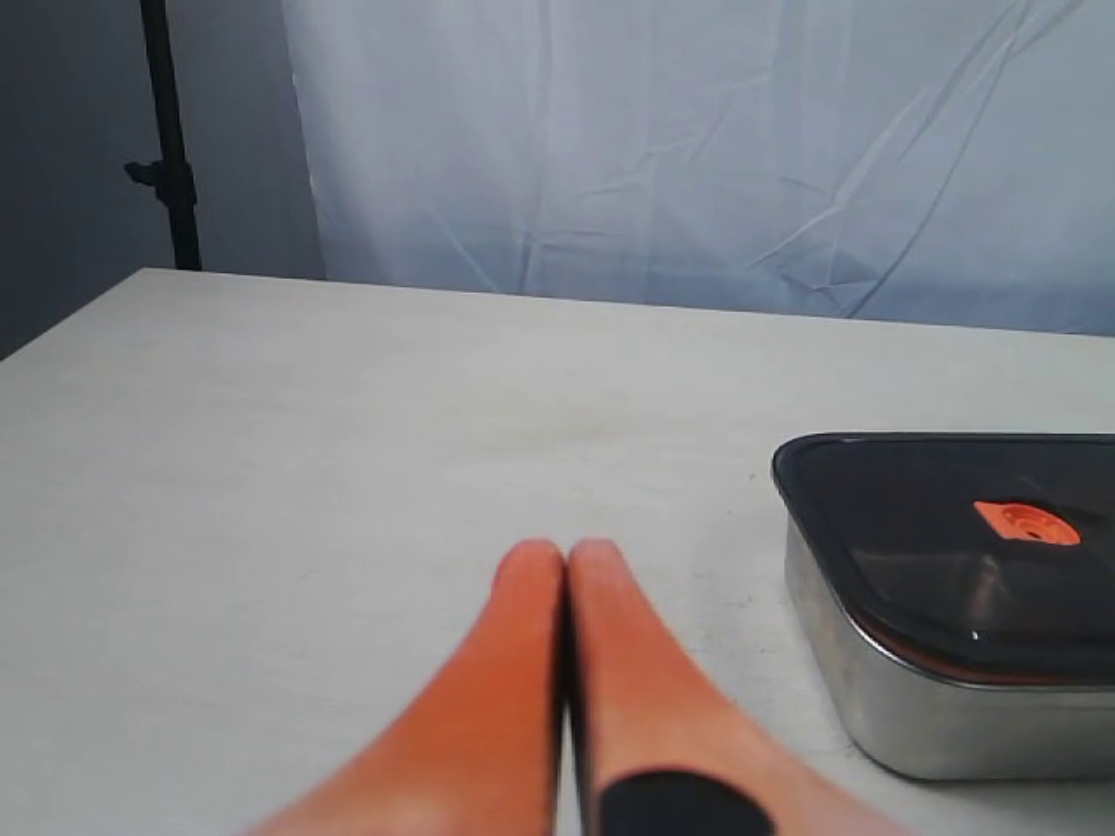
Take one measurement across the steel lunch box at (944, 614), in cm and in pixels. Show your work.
Real span: about 15.2 cm
Endpoints: (944, 434), (944, 779)
Apparent span = 779 - 434 = 345 px
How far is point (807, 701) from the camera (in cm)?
34.8
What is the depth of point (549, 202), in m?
0.741
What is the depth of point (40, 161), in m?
0.794
